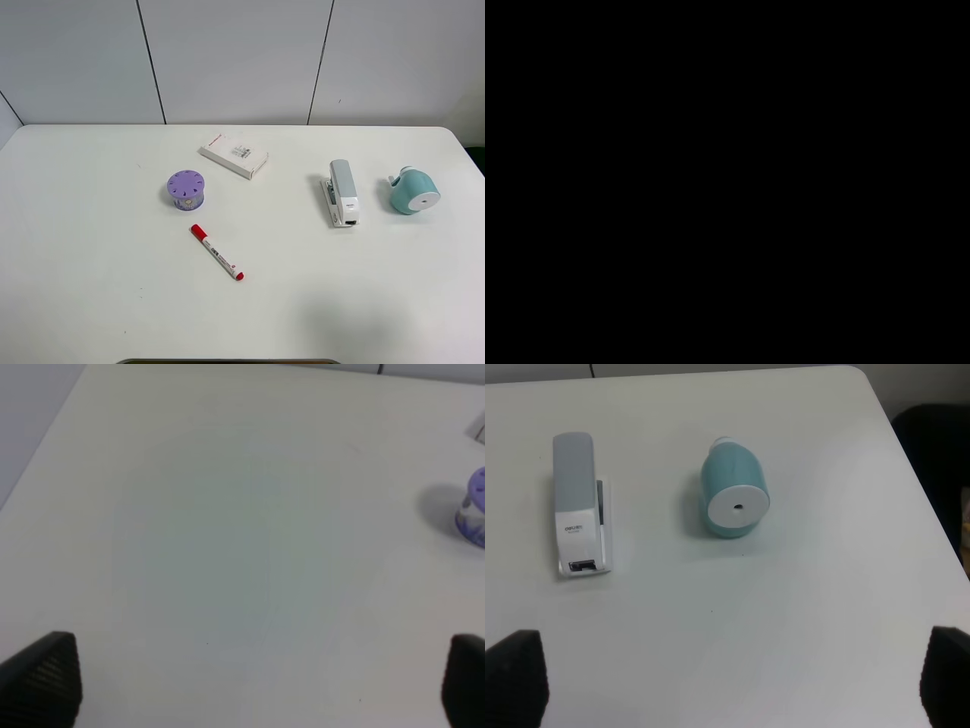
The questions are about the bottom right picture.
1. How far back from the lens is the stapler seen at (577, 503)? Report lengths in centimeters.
~41.4 centimeters
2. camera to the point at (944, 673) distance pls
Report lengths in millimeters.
~112 millimeters
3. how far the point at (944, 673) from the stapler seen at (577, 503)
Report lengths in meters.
~0.362 meters
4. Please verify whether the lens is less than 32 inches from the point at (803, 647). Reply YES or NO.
YES
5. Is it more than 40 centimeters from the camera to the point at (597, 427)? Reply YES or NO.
YES
